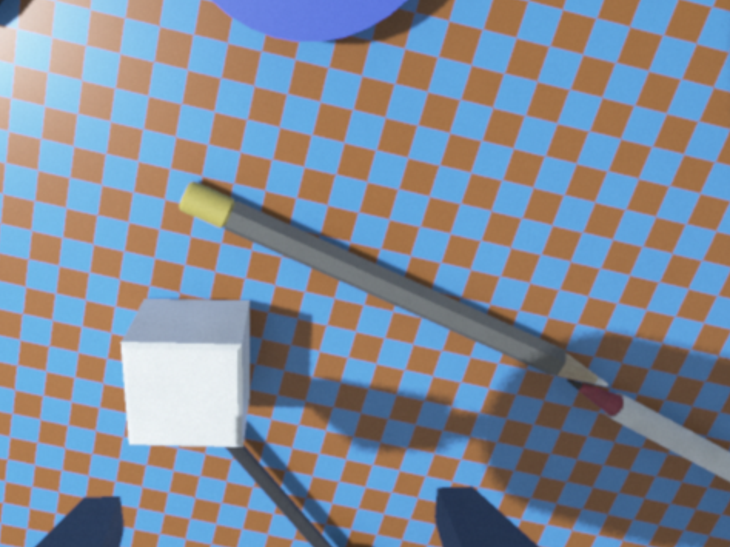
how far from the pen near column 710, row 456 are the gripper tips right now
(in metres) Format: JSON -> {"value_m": 0.157}
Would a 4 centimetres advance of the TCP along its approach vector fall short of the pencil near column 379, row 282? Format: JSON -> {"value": true}
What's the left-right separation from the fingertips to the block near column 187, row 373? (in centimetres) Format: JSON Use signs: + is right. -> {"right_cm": -2.5}
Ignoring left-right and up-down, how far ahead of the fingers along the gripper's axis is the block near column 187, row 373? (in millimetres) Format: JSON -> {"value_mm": 44}
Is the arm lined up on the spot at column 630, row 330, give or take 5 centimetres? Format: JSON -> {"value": false}
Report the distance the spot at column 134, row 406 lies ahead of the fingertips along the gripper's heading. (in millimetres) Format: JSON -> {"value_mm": 45}
